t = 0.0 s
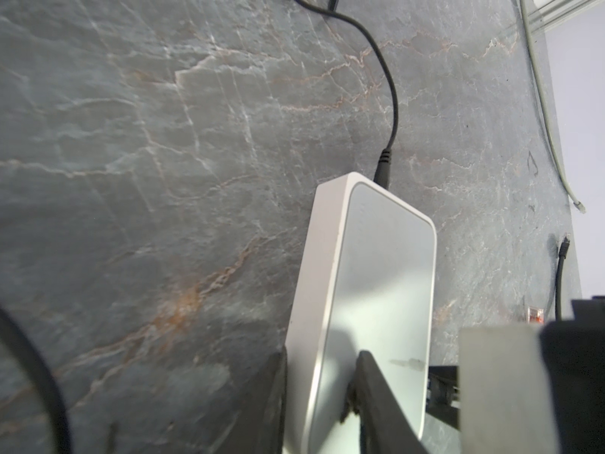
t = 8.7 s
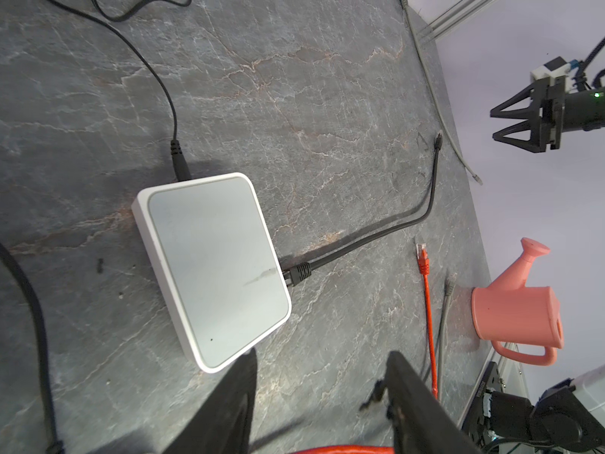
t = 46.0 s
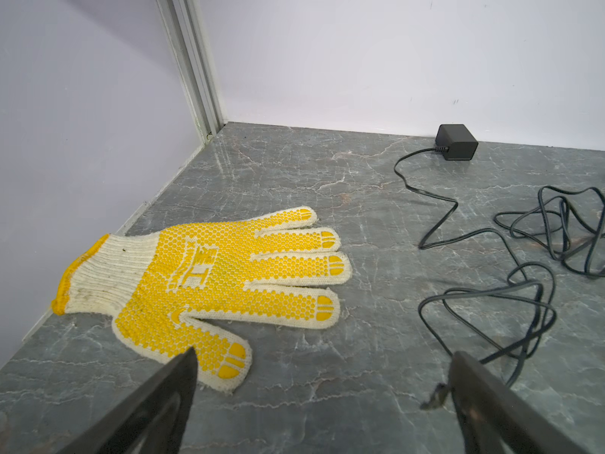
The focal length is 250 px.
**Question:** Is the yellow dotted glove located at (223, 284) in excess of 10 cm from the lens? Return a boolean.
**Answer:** true

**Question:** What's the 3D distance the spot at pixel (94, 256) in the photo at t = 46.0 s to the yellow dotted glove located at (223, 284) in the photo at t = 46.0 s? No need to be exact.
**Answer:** About 12 cm.

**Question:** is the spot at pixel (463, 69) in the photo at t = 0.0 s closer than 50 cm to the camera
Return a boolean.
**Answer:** true

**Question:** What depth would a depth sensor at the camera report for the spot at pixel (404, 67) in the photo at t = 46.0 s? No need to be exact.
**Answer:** Estimated at 35 cm.

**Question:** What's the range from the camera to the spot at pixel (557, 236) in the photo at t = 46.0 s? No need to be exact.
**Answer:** 24 cm.

